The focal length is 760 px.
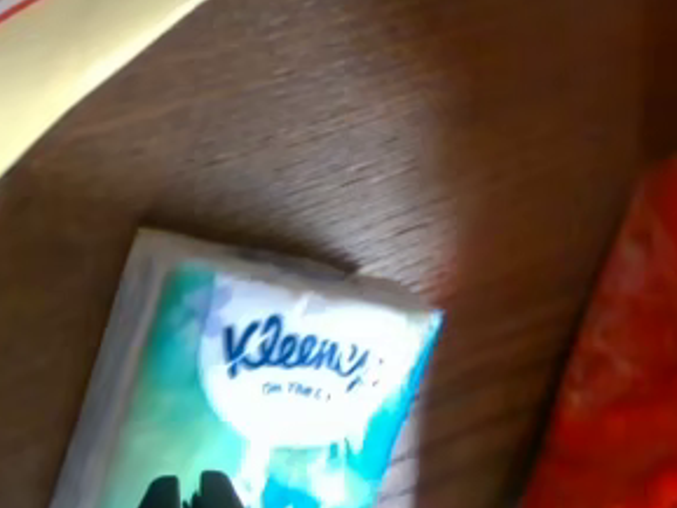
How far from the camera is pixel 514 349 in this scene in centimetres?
18.5

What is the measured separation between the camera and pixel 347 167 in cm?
14.9

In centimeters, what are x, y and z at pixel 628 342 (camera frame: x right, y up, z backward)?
(6.1, -1.9, -17.8)

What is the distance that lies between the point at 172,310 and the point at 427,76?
72mm

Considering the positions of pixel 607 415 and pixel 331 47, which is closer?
pixel 331 47

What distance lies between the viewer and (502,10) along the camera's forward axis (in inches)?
6.23

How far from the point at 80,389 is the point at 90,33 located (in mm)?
69

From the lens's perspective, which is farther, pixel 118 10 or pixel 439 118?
pixel 439 118

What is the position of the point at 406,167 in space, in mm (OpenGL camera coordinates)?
(13, 17, -156)

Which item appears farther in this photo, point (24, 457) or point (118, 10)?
point (24, 457)

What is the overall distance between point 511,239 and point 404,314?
0.054 metres

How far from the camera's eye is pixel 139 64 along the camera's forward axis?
0.122 meters

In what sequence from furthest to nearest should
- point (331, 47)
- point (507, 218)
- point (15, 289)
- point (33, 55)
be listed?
point (507, 218) > point (331, 47) > point (15, 289) > point (33, 55)

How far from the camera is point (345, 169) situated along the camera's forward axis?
14.9 centimetres

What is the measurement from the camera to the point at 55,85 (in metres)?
0.089

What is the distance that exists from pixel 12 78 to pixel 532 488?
150 mm

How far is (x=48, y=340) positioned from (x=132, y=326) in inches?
0.77

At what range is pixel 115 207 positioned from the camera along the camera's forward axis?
0.127 meters

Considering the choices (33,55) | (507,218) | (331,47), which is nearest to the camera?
(33,55)

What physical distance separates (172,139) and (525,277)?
0.090 m

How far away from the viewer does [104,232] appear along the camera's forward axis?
0.415 feet

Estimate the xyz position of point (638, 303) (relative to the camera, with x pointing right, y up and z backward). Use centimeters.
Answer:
(6.3, -1.1, -17.9)

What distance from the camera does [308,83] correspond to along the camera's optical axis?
140mm
